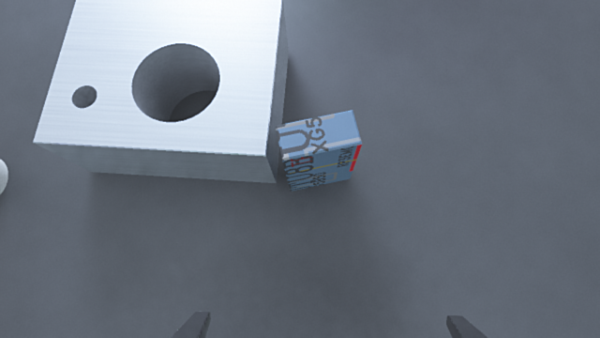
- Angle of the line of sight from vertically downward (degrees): 17
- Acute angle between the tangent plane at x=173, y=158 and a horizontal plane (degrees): 90
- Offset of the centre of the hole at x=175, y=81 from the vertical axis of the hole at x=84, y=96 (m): 0.046
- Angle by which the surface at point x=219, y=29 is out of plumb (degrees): 90
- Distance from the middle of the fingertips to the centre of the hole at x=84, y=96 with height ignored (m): 0.153
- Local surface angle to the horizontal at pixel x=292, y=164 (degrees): 90
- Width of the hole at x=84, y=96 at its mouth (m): 0.013
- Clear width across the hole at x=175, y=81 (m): 0.044
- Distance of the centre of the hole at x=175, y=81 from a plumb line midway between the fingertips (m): 0.129
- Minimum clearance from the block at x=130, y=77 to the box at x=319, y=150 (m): 0.004
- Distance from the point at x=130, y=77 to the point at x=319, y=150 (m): 0.103
